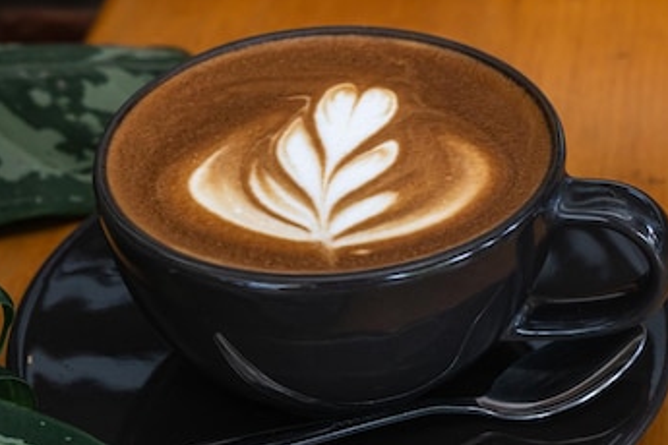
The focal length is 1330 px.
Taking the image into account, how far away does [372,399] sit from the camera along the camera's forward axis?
0.43m

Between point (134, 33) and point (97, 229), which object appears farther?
point (134, 33)

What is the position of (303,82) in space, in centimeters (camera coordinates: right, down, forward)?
(-1, -5, 50)

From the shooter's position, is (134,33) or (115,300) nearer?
(115,300)

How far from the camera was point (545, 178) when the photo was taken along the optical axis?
16.6 inches

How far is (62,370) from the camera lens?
0.47 metres

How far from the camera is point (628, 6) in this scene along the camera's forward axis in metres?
0.69

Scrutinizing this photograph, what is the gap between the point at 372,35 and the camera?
1.67 ft

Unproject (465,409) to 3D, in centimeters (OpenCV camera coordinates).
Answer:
(4, 6, 43)

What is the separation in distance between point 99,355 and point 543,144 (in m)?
0.17

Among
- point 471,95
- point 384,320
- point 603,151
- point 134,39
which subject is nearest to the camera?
point 384,320

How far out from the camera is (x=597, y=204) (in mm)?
425

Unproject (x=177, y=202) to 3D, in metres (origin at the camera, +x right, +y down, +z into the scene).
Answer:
(-0.05, -0.01, 0.44)

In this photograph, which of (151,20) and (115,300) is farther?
(151,20)

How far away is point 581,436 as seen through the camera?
1.38 feet

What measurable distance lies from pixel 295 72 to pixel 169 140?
6 cm

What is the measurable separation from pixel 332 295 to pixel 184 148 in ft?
0.36

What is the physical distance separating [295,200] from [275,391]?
0.21 feet

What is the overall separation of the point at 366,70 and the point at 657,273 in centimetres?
14

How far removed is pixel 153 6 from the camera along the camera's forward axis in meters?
0.73

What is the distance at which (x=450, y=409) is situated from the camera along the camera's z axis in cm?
43

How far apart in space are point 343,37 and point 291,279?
6.1 inches

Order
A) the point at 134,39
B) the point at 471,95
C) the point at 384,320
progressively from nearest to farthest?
1. the point at 384,320
2. the point at 471,95
3. the point at 134,39
